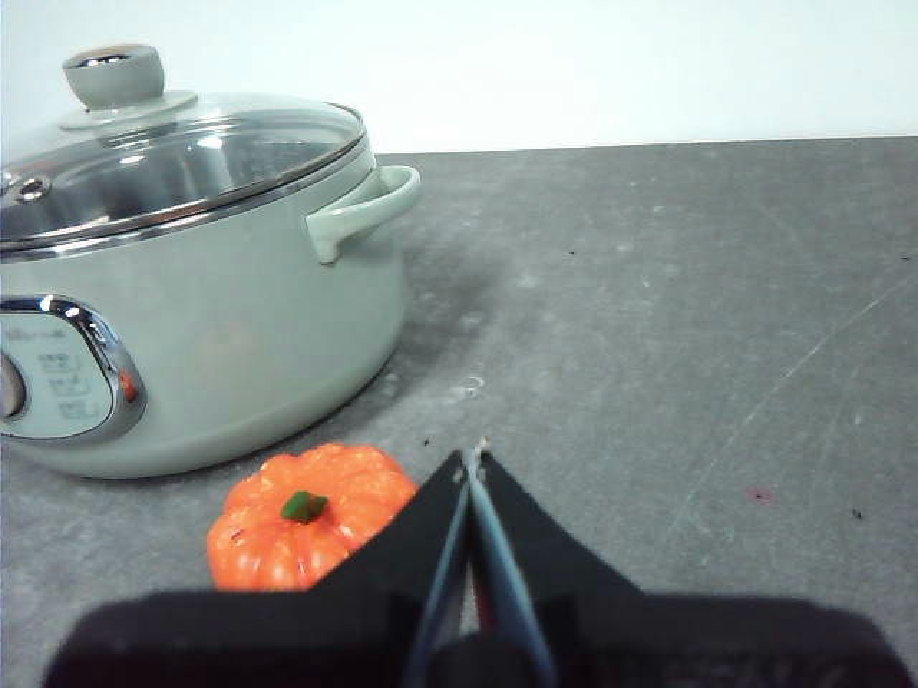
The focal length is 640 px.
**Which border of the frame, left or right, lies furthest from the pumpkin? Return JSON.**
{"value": "right"}

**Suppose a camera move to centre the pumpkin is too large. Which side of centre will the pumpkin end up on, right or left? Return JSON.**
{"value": "right"}

